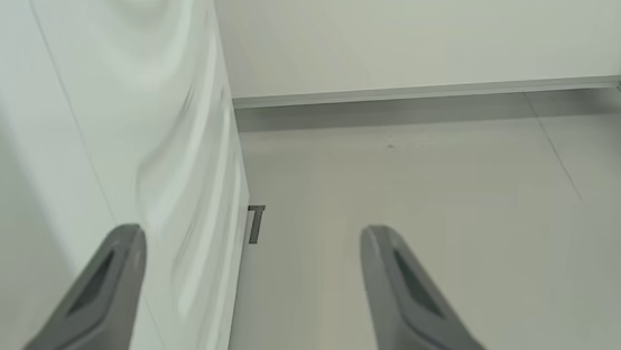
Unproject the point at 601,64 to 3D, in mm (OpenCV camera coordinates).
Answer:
(418, -159, 889)

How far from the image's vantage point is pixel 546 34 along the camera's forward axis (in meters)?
0.859

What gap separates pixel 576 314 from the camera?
2.075 ft

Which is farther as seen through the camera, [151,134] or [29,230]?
[151,134]

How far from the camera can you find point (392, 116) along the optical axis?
3.271 ft

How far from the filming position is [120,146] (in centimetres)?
32.7

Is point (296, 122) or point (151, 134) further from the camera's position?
point (296, 122)

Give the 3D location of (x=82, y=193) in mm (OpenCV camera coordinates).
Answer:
(-119, 8, 271)

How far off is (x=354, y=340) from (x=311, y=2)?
48.0cm

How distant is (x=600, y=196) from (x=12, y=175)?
2.511 ft

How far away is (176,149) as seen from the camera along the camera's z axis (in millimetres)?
462

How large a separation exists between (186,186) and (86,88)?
0.632ft

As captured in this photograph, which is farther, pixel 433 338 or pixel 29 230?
pixel 29 230

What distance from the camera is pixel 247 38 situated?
33.47 inches

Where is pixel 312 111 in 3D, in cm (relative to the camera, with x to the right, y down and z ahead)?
(-0.6, -11.7, 103.7)

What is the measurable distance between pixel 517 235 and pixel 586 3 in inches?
13.49

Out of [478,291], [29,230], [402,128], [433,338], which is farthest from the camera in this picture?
[402,128]

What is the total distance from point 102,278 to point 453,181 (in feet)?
2.573

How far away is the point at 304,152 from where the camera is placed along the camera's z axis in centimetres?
93.1

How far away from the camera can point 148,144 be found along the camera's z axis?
0.382m

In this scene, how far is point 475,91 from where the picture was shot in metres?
0.911

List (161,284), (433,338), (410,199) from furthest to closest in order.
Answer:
(410,199), (161,284), (433,338)

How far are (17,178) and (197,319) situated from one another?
28.8cm
